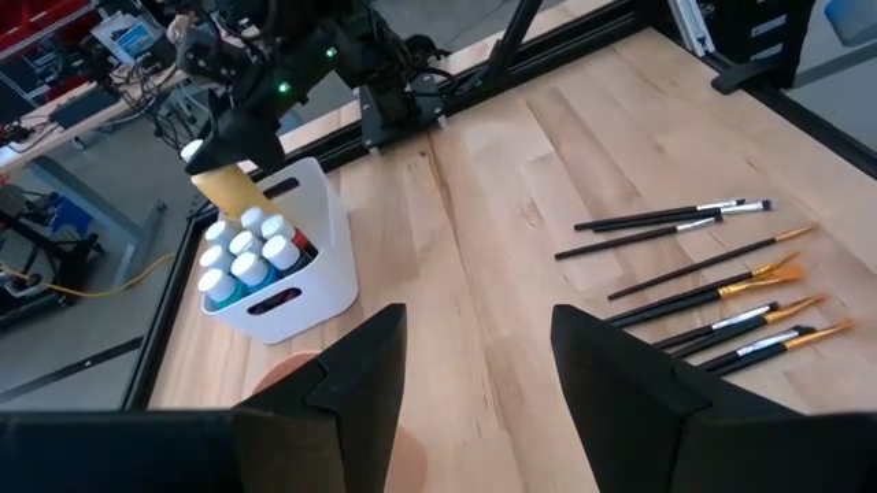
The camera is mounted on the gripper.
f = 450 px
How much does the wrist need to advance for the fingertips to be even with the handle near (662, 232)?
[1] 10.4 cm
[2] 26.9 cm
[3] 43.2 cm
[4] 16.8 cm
2
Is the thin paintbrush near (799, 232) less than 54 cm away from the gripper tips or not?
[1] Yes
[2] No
1
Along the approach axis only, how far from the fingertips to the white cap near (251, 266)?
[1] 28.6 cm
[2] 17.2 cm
1
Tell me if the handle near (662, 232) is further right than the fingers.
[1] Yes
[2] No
1
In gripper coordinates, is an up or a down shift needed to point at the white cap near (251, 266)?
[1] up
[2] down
2
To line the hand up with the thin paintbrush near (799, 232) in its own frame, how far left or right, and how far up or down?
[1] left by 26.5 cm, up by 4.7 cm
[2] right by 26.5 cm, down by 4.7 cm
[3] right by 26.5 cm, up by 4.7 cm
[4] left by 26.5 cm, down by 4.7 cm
2
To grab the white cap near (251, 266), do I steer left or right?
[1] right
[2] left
2
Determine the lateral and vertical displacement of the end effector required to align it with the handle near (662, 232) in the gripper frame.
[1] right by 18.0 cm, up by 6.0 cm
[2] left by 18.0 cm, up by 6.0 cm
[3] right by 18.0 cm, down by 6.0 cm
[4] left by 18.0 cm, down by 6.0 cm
3
